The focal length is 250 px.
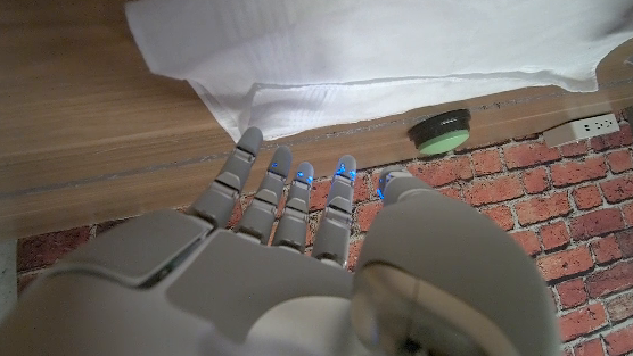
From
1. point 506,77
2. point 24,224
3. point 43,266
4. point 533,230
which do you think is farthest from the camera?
point 533,230

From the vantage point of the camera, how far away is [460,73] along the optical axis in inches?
9.53

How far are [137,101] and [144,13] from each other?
7.5 cm

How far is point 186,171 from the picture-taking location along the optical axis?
32.9 centimetres

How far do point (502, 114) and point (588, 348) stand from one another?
64.4 centimetres

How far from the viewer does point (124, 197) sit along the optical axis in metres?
0.370

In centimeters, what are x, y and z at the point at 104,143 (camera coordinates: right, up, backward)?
(-18.0, 2.7, -21.2)

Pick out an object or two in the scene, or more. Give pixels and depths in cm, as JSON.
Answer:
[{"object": "button", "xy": [442, 130], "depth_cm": 36.0}, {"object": "handkerchief", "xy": [399, 31], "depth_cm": 16.4}]

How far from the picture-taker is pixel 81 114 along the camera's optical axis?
0.168m

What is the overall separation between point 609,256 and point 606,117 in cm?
34.4

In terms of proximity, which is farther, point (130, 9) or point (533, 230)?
point (533, 230)

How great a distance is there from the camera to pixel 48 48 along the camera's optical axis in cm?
11.8

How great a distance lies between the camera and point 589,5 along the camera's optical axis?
0.189m

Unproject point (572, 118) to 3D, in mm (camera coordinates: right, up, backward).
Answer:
(622, 132, -636)

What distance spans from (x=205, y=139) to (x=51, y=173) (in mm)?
152

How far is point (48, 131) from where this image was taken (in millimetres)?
177

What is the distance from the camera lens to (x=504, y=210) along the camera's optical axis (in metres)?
0.663

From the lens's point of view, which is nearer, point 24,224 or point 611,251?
point 24,224
